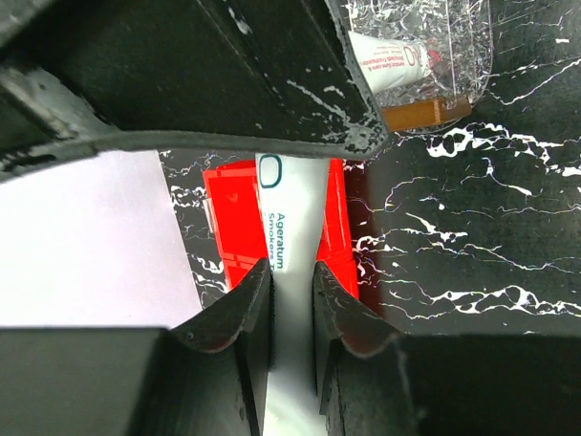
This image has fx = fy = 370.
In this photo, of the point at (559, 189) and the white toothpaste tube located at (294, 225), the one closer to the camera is the white toothpaste tube located at (294, 225).
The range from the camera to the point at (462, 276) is 377 mm.
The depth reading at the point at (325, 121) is 100 mm.
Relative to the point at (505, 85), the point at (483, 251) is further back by 52 mm.
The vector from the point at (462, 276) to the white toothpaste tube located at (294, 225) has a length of 316 mm.
